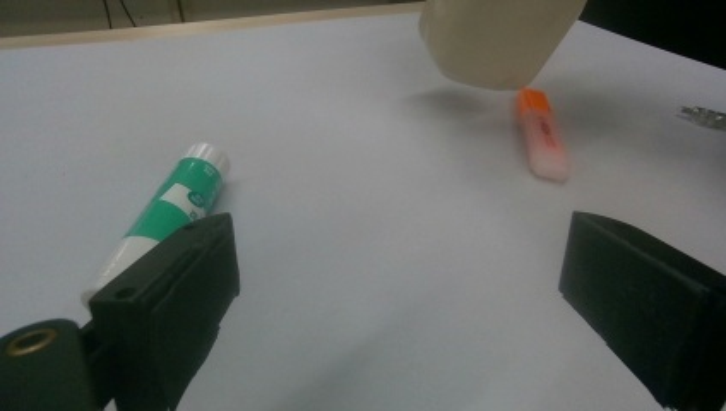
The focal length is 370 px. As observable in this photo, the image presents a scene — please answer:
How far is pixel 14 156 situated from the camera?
218mm

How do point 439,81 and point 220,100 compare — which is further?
point 439,81

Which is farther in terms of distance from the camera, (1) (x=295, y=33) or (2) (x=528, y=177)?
(1) (x=295, y=33)

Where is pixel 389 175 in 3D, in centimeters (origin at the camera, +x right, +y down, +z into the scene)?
(1.7, -2.0, 24.0)

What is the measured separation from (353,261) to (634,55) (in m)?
0.494

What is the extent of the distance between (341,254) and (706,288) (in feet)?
0.480

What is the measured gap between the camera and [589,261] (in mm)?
82

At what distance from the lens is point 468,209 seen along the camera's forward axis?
224mm

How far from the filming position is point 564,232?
0.218 meters

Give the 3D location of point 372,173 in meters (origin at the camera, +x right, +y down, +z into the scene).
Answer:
(0.006, -0.021, 0.240)

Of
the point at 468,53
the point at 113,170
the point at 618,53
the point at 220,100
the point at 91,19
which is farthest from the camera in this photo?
the point at 91,19

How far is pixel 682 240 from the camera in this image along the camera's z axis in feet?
0.733

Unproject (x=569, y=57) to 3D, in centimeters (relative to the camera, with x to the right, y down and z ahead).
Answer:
(24.4, -17.7, 43.8)

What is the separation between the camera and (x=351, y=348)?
0.508 ft

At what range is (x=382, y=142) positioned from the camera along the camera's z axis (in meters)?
0.266

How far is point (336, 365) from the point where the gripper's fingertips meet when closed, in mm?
70

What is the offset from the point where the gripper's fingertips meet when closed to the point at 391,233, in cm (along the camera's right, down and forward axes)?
(0.6, 0.8, 9.0)

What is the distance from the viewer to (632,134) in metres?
0.314

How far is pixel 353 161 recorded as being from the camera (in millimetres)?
246

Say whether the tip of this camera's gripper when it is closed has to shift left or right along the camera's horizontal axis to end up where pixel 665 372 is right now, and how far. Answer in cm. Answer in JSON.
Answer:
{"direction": "right", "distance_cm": 4.3}

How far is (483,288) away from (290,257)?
0.097 meters

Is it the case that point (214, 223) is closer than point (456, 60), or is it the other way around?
point (214, 223)

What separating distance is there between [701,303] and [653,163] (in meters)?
0.284

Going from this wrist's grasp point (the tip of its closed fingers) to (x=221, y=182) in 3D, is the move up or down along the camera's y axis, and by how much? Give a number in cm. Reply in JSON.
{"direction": "up", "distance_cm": 2.0}

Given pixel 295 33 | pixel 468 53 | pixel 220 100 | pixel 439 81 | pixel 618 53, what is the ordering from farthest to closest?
1. pixel 618 53
2. pixel 295 33
3. pixel 439 81
4. pixel 220 100
5. pixel 468 53

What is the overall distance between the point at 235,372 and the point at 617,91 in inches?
16.86

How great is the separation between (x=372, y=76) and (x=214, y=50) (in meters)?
0.152
